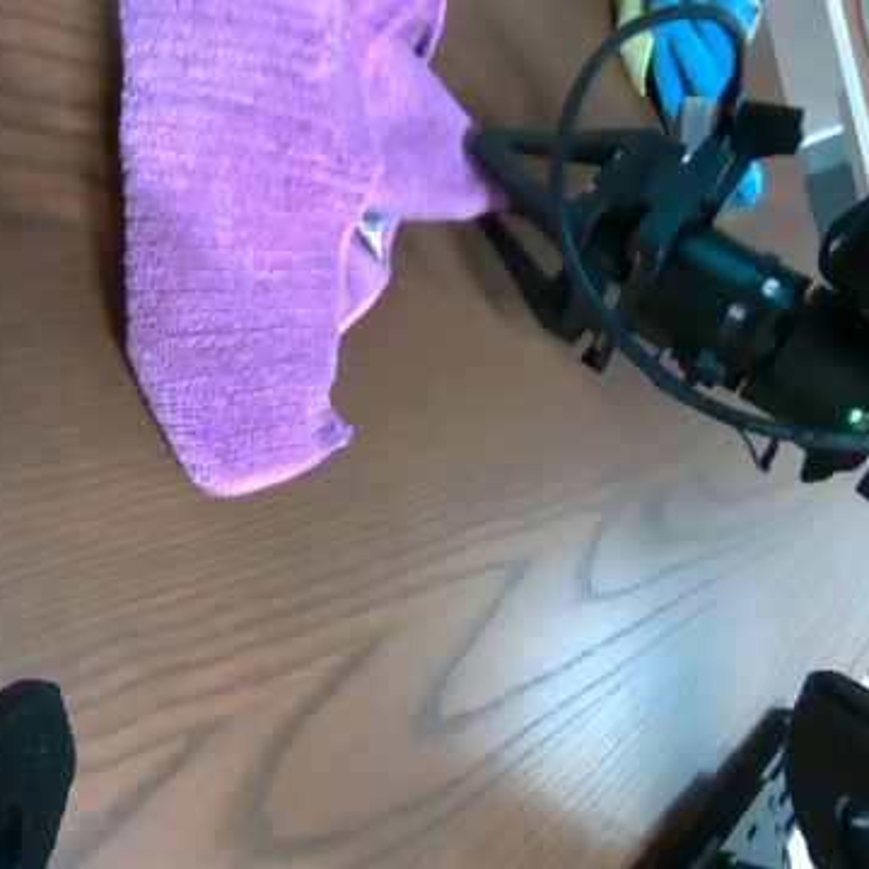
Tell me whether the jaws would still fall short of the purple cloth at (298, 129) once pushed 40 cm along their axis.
No
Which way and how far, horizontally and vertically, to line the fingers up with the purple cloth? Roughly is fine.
Left: 4 cm, up: 5 cm
